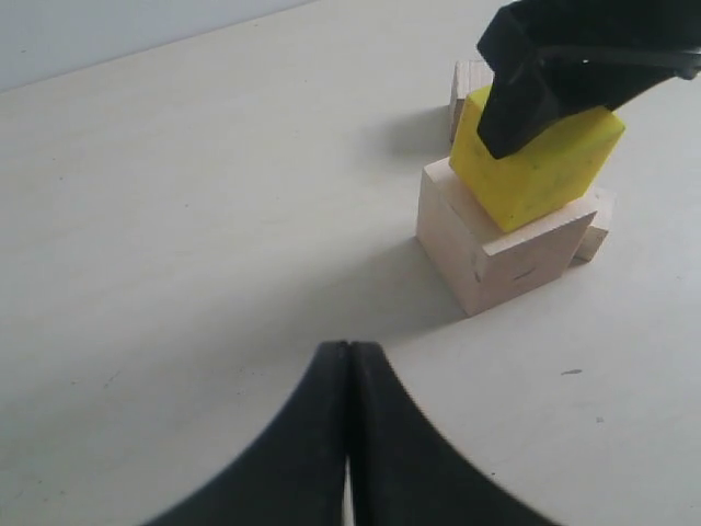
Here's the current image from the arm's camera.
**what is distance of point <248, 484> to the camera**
About 0.065 m

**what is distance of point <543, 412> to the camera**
About 0.341 m

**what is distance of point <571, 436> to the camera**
About 0.332 m

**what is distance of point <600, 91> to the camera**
About 0.237 m

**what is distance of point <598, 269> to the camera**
About 0.401 m

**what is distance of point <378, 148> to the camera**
About 0.481 m

